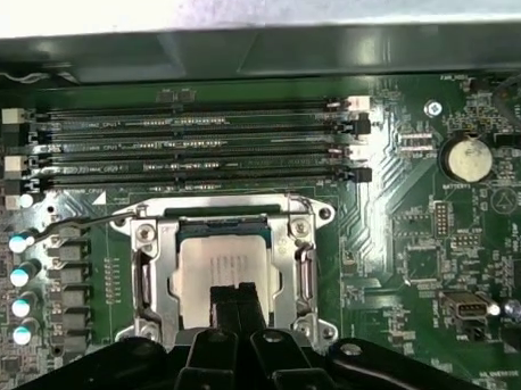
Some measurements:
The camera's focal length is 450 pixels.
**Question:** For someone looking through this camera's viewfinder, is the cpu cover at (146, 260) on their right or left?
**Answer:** Left.

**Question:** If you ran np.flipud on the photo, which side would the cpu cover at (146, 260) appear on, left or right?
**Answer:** Left.

